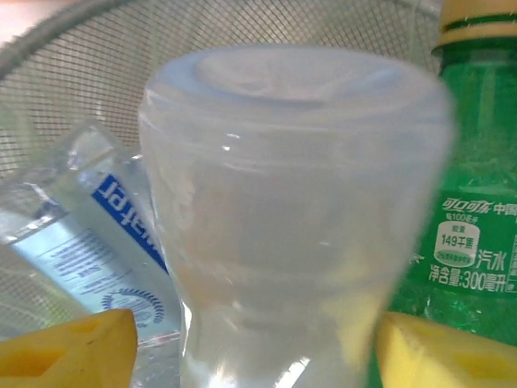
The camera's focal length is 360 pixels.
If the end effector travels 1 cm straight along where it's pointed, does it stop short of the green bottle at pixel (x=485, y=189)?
yep
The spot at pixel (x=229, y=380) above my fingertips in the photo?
Nope.
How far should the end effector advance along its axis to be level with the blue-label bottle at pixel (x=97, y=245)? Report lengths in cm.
5.7 cm or so.
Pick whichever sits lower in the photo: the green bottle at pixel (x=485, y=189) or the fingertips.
The fingertips are lower in the photo.
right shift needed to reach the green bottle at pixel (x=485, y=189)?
yep
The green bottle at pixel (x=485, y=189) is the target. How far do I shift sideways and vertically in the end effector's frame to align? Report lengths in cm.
Go 6.5 cm right and 2.8 cm up.
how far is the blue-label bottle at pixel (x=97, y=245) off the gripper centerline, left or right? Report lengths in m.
0.067 m left, roughly.
